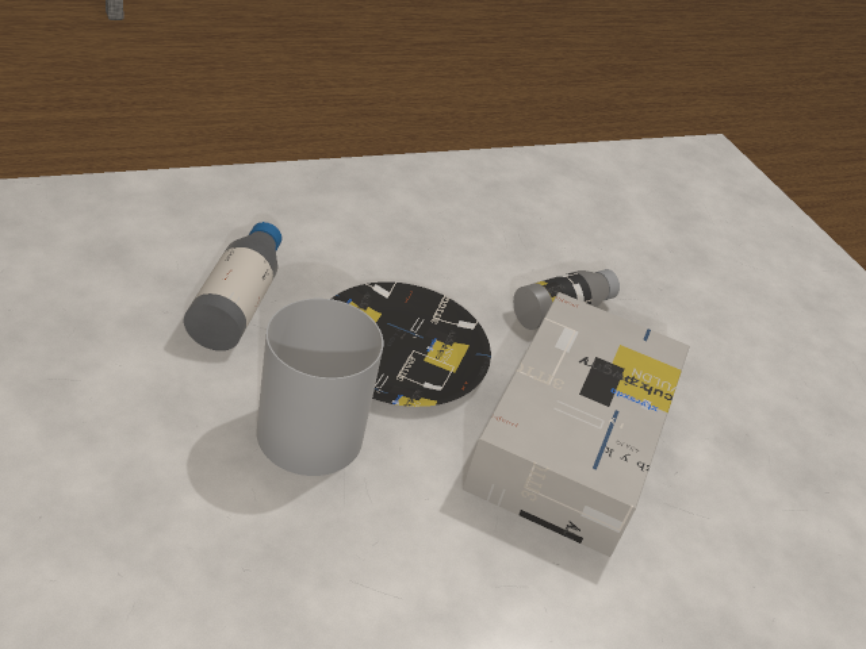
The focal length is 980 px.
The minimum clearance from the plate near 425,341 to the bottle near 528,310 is 5 centimetres.
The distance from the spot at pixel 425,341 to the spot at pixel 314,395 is 21 centimetres.
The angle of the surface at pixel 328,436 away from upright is 0 degrees.
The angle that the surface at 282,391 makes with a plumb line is 0 degrees.
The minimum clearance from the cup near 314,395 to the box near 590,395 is 9 centimetres.
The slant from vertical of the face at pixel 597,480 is 89 degrees.
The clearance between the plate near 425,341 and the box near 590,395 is 3 centimetres.
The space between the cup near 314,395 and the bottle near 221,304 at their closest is 6 centimetres.
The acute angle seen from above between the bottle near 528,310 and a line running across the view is 33 degrees.
